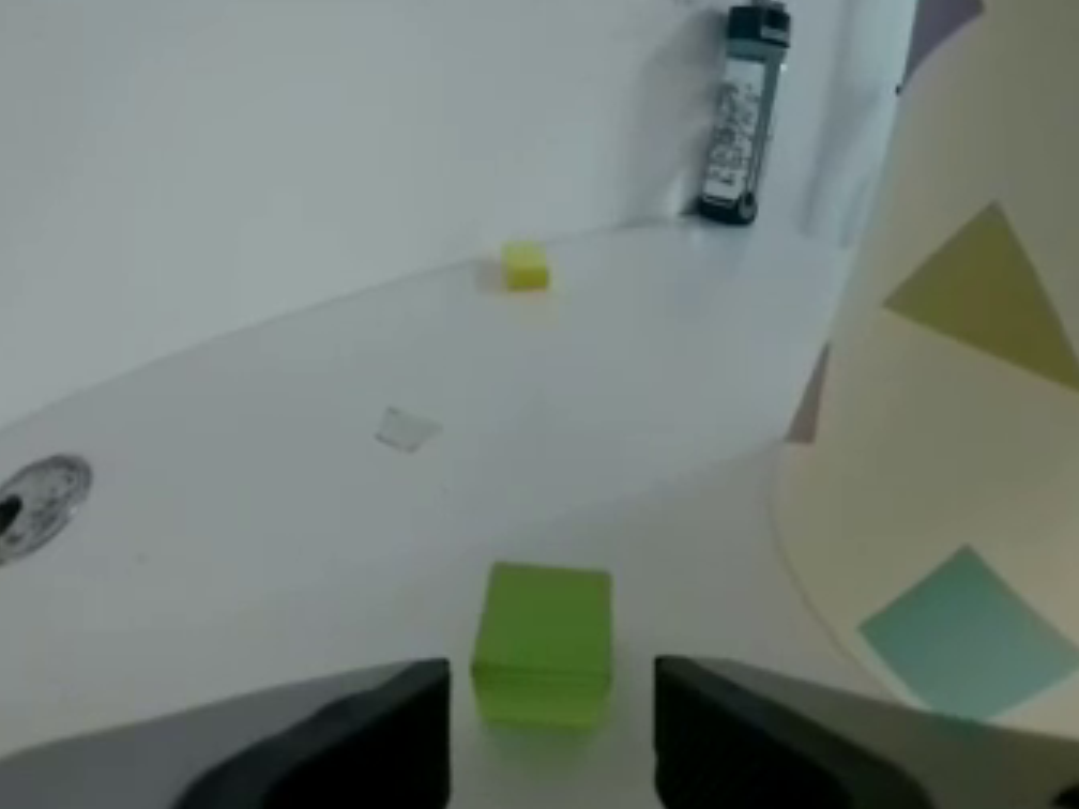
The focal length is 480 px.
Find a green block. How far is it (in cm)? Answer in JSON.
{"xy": [541, 643], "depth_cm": 10.8}
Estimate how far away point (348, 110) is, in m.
0.250
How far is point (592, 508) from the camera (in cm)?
18.3
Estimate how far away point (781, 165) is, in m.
0.660
